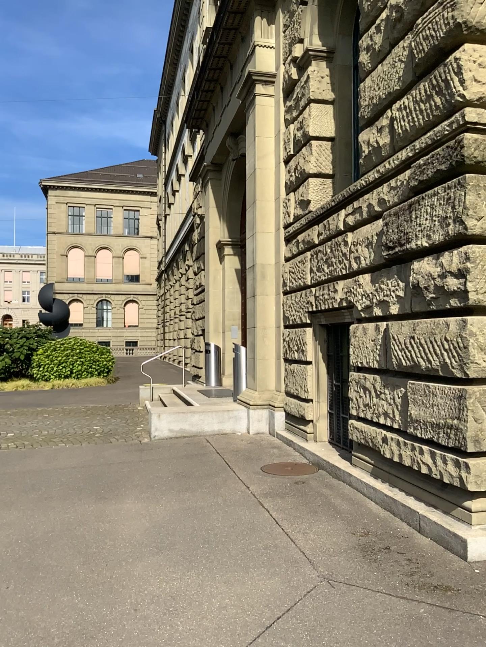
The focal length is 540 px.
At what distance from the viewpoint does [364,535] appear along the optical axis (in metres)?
3.99

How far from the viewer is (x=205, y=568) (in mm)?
3508

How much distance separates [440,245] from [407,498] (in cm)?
206

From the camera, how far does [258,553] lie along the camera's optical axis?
3.73 metres

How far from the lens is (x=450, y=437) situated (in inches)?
156

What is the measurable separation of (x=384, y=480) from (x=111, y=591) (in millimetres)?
2655

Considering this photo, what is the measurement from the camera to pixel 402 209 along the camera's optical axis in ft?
15.4

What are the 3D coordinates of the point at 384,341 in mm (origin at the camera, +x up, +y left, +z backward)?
(-225, -1295, -4910)

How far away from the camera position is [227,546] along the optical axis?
12.6 feet

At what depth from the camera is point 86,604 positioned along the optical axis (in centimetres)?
305

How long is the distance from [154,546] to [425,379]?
7.84 feet

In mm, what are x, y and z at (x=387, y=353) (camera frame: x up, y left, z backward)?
(-337, -1306, -4867)

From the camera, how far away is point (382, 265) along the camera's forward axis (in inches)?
197

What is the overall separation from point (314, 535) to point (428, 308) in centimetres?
196

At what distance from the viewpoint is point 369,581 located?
3.35m

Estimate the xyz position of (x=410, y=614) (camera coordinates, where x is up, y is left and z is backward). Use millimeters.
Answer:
(-1638, -924, -2975)
